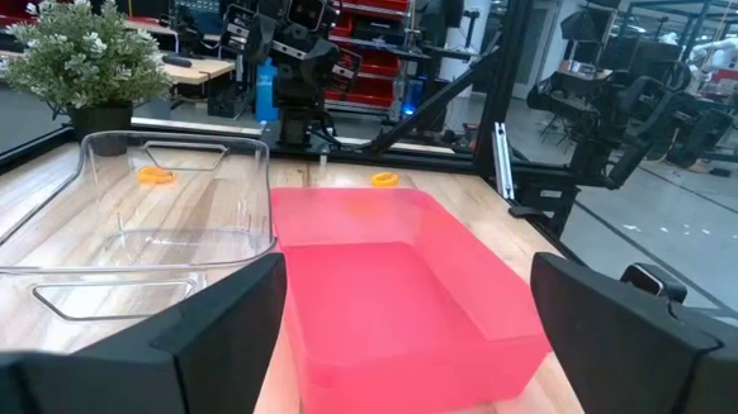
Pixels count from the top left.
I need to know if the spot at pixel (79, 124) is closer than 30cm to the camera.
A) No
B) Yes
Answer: A
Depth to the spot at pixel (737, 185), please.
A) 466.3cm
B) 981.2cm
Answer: A
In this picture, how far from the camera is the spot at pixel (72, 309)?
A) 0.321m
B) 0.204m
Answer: A
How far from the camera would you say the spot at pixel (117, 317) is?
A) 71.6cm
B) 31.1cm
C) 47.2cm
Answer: B
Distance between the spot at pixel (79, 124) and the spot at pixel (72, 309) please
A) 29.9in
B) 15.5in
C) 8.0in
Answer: B
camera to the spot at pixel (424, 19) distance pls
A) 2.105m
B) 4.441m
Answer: B
